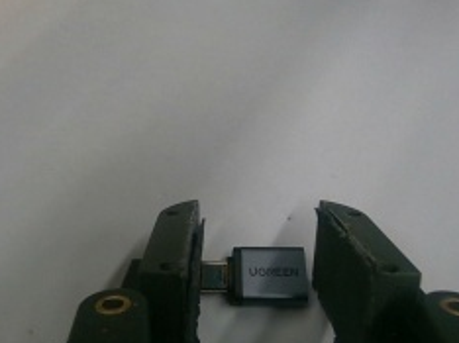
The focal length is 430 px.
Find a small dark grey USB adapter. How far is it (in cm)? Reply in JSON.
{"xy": [259, 277], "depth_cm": 10.7}
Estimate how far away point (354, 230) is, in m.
0.084
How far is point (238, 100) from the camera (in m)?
0.142
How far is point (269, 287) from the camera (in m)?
0.106
